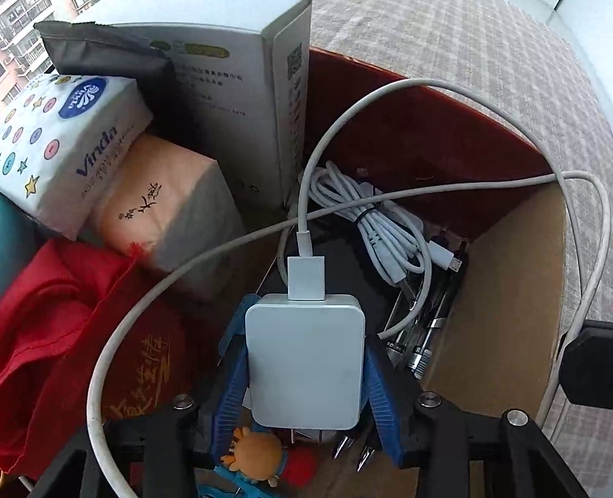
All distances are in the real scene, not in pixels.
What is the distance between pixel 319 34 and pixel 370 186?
0.673 ft

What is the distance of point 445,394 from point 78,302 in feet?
0.509

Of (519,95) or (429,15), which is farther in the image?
(429,15)

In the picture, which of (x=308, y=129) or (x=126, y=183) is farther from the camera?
(x=308, y=129)

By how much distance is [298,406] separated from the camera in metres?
0.096

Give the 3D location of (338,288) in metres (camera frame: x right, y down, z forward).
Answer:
(0.016, 0.020, 0.153)

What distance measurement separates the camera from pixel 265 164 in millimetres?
132

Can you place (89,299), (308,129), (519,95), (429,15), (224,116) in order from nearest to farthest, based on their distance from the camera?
(89,299)
(224,116)
(308,129)
(519,95)
(429,15)

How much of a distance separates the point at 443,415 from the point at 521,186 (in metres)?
0.115

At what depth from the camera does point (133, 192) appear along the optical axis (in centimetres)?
8.6

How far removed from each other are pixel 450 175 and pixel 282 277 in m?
0.101

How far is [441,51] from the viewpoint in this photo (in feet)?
0.838

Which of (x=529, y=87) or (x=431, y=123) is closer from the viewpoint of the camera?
(x=431, y=123)

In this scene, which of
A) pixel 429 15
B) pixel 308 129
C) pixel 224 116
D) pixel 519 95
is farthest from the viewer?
pixel 429 15

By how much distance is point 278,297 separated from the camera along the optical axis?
0.375ft

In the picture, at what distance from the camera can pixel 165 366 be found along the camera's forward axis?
0.095 metres

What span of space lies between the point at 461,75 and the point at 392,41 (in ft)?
0.259

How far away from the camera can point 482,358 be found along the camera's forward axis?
0.363 ft

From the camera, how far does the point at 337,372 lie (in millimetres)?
96

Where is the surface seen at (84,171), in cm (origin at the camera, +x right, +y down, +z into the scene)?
(-6.6, -2.4, 7.0)

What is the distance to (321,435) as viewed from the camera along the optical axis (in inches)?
5.11

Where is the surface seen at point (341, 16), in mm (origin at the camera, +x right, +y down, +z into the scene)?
(39, -263, 267)

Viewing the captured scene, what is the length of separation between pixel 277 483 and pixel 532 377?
0.126 meters
